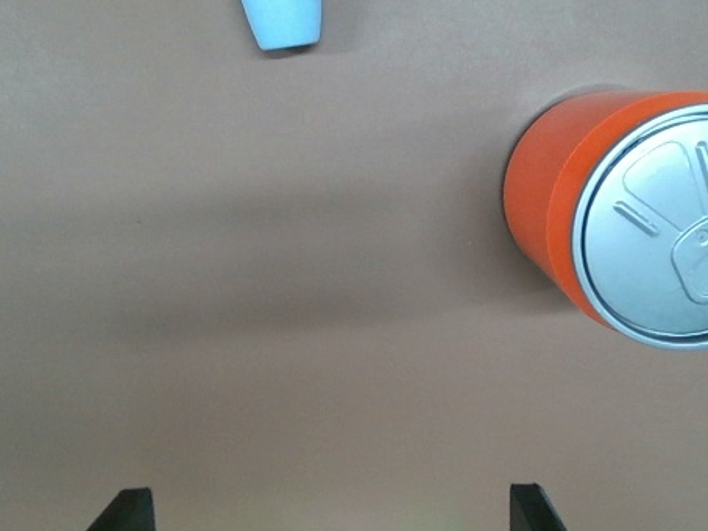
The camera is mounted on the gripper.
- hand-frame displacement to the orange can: right by 207 millimeters, up by 75 millimeters, forward by 234 millimeters
